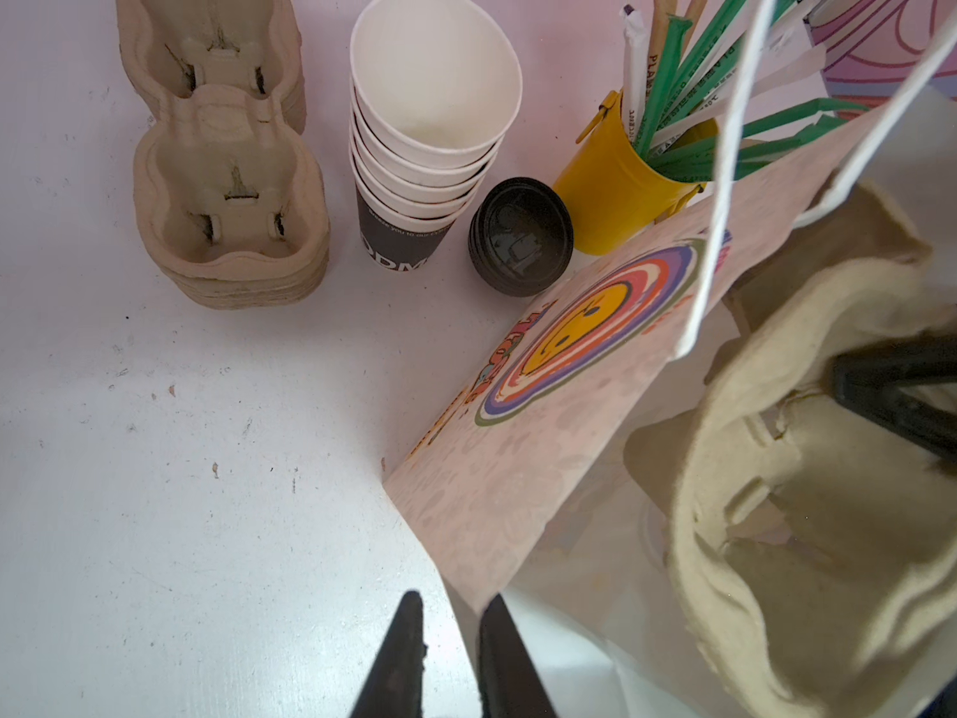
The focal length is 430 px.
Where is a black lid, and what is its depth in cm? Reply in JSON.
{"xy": [520, 235], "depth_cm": 38.7}
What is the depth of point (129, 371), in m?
0.311
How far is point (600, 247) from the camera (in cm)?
41.9
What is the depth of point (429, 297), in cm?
38.1
